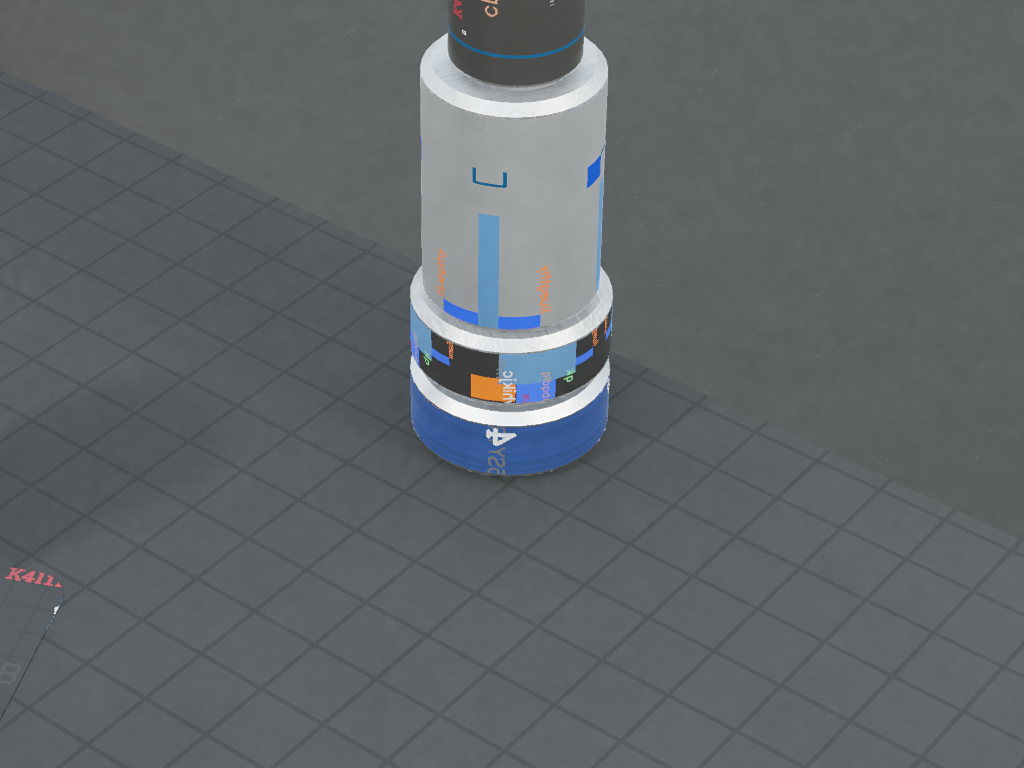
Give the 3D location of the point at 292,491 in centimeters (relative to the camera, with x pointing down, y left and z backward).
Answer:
(4.5, 9.2, -112.7)

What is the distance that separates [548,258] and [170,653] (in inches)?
8.50

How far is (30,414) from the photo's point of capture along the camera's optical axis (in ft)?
3.826

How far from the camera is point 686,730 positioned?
1019 mm

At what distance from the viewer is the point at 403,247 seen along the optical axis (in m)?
2.704

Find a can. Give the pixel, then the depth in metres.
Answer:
(512, 194), 1.053 metres

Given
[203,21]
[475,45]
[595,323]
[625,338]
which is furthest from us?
[203,21]

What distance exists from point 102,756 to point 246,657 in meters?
0.073

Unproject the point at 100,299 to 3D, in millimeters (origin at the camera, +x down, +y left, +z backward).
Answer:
(-39, 189, -1234)

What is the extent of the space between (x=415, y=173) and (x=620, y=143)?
225 millimetres

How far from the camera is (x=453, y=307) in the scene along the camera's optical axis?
109.7 cm

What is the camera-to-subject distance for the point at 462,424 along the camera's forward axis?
112.0 centimetres

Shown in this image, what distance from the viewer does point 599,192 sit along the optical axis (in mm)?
1082

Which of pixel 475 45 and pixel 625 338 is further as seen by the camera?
pixel 625 338

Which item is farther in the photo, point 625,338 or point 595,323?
point 625,338

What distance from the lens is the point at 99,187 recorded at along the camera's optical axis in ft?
4.287

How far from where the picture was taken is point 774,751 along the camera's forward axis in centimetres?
101.1

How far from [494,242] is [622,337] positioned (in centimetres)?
152.5
